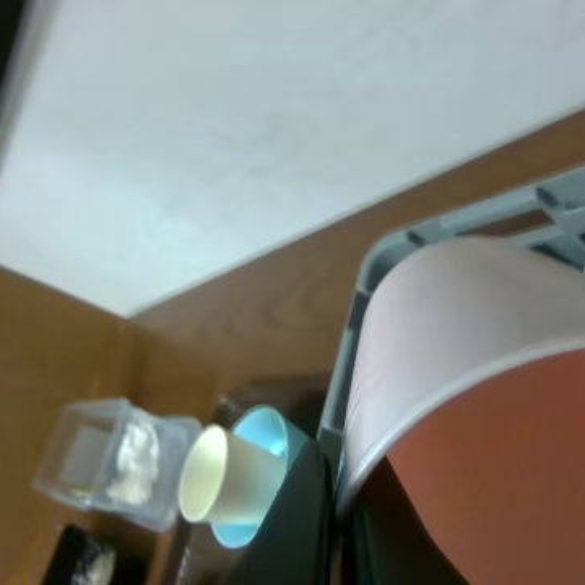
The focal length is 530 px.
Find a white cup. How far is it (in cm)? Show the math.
Location: (231, 476)
Edges: (209, 520), (248, 442)
Size in pixels = √((248 - 209)² + (520 - 442)²) = 87 px
Physical size ≈ 6.7 cm
Depth = focal length × physical size / size in pixels = 530 × 6.7 / 87 = 40.8 cm
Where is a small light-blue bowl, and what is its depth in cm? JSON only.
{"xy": [264, 429], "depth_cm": 48.4}
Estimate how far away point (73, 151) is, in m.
0.660
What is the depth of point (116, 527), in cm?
76.1
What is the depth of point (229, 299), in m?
0.804
